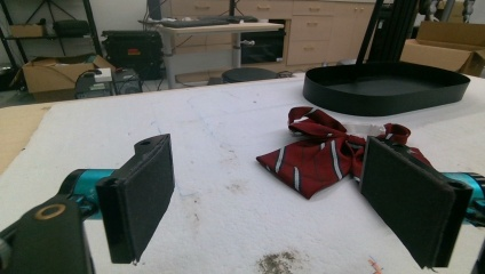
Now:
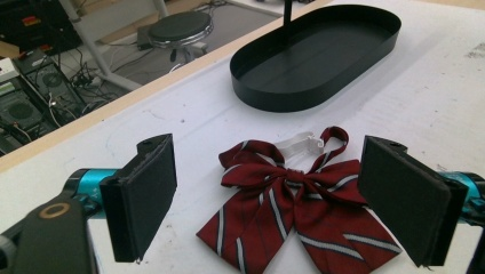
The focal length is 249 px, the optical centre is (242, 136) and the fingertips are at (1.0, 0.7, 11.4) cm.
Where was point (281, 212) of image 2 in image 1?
[339, 160]
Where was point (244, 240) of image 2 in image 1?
[300, 169]
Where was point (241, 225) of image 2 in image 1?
[300, 160]
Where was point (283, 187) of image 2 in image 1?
[343, 144]
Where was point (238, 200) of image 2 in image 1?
[299, 145]
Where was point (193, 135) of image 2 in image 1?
[263, 110]
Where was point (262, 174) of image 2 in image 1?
[326, 131]
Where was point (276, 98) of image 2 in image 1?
[340, 97]
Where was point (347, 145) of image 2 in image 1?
[408, 136]
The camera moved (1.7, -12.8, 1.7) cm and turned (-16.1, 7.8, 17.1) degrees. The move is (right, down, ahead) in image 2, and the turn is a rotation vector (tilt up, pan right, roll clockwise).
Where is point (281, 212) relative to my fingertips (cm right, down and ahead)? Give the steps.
Match in image 1: (339, 160)
Lens distortion: small
With the camera's turn undone = (339, 160) rotated by (16.1, -7.8, -17.1) degrees = (296, 66)
Shift in y = 66 − 212 = -146 px
Pixels from centre = 66 − 136 = -70 px
Depth = (focal length × move down − pixels from centre × move ahead) ÷ shift = (249 × (-12.8) − (-70) × 1.7) ÷ (-146) = (-3187.2 − (-119)) ÷ (-146) = -3068.2 ÷ (-146) = 21.0 cm
Right of the camera = (x − centre x) × depth ÷ focal length = (281 − 242) × 21.0 ÷ 249 = 3.3 cm
Down from the camera = (y − centre y) × depth ÷ focal length = (212 − 136) × 21.0 ÷ 249 = 6.4 cm
From the fingertips = (right, down, depth) − fingertips = (3.3, 6.4, 21.0) − (1.0, 0.7, 11.4) = (2.3, 5.7, 9.6) cm
Between the fingers? no
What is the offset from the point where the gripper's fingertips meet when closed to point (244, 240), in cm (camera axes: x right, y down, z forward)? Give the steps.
Match in image 1: (300, 169)
Lens distortion: small
With the camera's turn undone = (300, 169) rotated by (16.1, -7.8, -17.1) degrees = (262, 86)
Shift in y = 86 − 240 = -154 px
Pixels from centre = 86 − 136 = -50 px
Depth = (focal length × move down − pixels from centre × move ahead) ÷ shift = (249 × (-12.8) − (-50) × 1.7) ÷ (-154) = (-3187.2 − (-85)) ÷ (-154) = -3102.2 ÷ (-154) = 20.1 cm
Right of the camera = (x − centre x) × depth ÷ focal length = (244 − 242) × 20.1 ÷ 249 = 0.2 cm
Down from the camera = (y − centre y) × depth ÷ focal length = (240 − 136) × 20.1 ÷ 249 = 8.4 cm
From the fingertips = (right, down, depth) − fingertips = (0.2, 8.4, 20.1) − (1.0, 0.7, 11.4) = (-0.8, 7.7, 8.7) cm
Between the fingers? no
